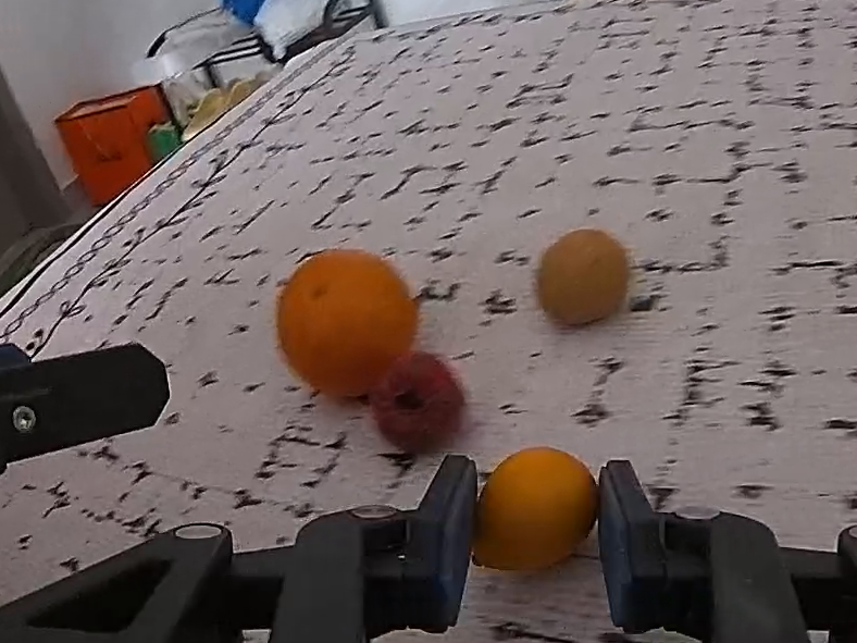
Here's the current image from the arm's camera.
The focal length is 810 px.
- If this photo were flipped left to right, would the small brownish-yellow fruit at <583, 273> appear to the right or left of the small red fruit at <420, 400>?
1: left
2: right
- 1
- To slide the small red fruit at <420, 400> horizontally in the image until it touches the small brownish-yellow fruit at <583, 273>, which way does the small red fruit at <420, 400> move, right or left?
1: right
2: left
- 1
